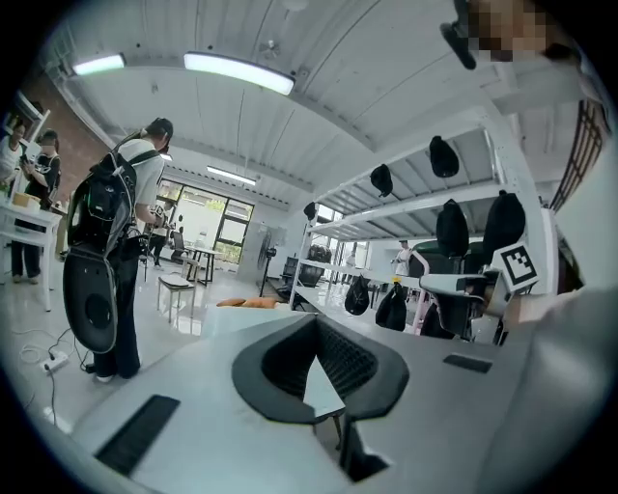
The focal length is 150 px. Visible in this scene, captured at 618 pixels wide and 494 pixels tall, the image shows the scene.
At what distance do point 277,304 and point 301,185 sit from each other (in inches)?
110.33

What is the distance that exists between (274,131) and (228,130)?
915mm

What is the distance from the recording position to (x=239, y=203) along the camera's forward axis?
4.521 meters

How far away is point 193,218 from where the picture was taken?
3937 mm

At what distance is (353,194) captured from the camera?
5.248 feet

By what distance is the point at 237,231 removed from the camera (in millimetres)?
4479

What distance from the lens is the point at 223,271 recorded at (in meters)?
4.161

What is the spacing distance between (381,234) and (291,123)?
2.066m

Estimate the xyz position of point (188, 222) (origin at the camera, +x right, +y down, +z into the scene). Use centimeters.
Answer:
(-397.3, -76.9, 389.0)

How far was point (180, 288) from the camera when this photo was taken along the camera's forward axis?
1.234 m

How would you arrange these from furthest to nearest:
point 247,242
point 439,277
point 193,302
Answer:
point 247,242 → point 193,302 → point 439,277

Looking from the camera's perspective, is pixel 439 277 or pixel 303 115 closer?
pixel 439 277

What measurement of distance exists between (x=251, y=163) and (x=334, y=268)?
10.078 ft

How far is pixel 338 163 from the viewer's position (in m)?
2.562

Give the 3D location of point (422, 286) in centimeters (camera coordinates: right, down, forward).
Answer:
(19.3, 7.0, 21.3)

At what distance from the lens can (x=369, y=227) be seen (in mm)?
1318

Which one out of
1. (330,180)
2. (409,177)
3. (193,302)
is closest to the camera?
(409,177)

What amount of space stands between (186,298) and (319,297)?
2217mm

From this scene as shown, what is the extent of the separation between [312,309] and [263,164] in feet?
10.775

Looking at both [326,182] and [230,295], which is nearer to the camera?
[230,295]

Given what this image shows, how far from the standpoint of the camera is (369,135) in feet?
5.701

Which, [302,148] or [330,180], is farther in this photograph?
[330,180]

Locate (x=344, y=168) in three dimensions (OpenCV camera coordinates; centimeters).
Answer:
(62.4, -148.4, 255.3)
